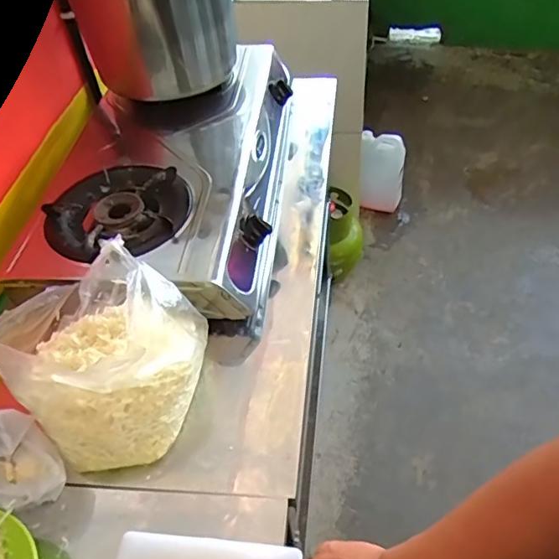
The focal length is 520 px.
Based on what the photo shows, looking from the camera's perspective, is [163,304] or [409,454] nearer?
[163,304]

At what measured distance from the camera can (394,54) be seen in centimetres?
248.7

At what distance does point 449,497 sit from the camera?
132.1cm

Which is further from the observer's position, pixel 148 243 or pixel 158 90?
pixel 158 90

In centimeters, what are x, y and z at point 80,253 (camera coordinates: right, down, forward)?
(-28.1, -3.6, 75.6)

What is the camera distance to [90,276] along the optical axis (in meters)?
0.695

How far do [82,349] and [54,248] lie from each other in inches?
7.96

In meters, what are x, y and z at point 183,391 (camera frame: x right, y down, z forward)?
(-0.120, 0.141, 0.658)

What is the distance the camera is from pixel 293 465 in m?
0.651

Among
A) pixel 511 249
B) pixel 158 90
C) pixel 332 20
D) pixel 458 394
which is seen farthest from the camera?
pixel 511 249

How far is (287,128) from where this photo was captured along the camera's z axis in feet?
3.768

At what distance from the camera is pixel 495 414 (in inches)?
57.45

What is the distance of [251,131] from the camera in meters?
0.964

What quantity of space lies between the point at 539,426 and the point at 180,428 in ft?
3.781

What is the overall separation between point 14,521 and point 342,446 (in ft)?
3.275

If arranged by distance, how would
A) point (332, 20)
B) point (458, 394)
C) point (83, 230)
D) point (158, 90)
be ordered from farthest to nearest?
point (458, 394), point (332, 20), point (158, 90), point (83, 230)

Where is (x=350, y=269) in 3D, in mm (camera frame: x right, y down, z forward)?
(244, -34, 1767)

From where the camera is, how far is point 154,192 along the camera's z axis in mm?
852

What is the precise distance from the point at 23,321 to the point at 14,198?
0.364m

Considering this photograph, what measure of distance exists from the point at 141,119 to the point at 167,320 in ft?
1.868

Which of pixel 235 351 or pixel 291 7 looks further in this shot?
pixel 291 7

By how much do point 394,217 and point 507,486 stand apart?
169.0cm

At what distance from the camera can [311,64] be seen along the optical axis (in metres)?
1.504
